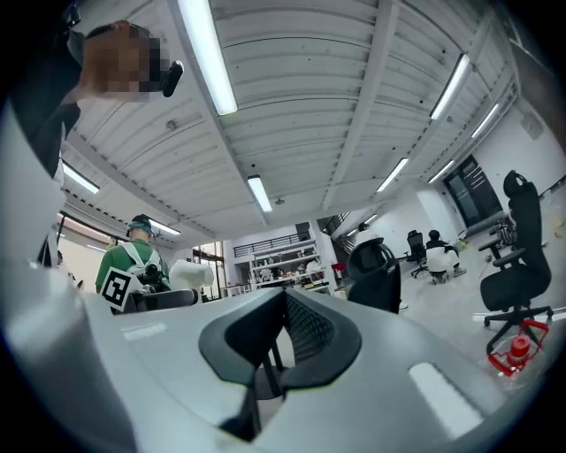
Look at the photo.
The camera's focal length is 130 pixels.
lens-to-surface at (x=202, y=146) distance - 1.46 metres
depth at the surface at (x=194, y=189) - 2.14 metres
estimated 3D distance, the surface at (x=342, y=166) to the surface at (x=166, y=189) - 3.28 metres
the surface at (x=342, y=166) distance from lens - 2.31 metres
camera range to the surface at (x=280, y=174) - 2.42 metres
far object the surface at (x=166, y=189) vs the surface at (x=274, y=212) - the surface at (x=274, y=212)
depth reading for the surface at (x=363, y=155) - 2.28 metres
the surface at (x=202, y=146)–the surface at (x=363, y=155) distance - 2.77 metres
